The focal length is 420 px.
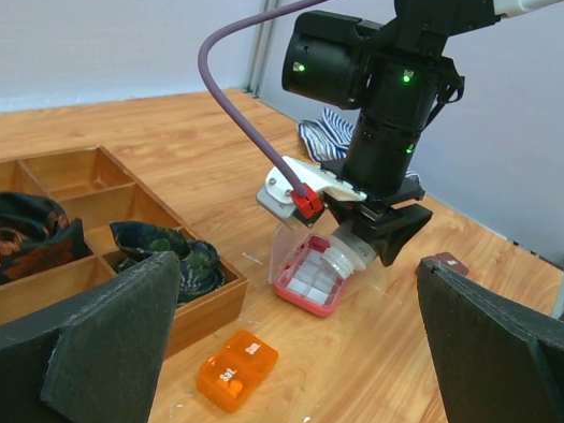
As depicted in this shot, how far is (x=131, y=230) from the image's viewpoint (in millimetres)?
319

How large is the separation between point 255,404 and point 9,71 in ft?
1.85

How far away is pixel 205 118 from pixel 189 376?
51.0 cm

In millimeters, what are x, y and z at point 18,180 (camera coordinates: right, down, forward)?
(-263, -31, 425)

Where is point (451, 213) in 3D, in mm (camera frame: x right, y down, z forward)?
(280, 3, 681)

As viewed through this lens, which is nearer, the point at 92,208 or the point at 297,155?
the point at 92,208

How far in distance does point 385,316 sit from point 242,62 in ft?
2.27

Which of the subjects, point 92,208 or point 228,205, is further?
point 228,205

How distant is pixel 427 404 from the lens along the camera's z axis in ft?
1.17

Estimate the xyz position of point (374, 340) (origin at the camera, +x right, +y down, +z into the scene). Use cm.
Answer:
(9.0, 12.6, 40.4)

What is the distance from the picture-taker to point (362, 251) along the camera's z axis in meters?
0.42

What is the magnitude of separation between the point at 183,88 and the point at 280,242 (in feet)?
1.79

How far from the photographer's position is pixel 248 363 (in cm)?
32.5

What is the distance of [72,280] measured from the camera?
1.098 feet

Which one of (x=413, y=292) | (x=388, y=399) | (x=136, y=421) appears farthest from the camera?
(x=413, y=292)

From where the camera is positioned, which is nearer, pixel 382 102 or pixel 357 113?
pixel 382 102

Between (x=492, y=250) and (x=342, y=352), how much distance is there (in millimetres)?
351

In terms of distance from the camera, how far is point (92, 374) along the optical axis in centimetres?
9.1

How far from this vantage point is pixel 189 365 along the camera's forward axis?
1.103ft

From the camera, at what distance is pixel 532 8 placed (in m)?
0.28

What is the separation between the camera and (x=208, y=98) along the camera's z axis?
0.82 metres

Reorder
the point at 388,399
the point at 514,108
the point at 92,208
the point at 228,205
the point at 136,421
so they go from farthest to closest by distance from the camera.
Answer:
the point at 514,108 > the point at 228,205 > the point at 92,208 > the point at 388,399 > the point at 136,421

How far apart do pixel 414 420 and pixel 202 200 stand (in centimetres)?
34.0
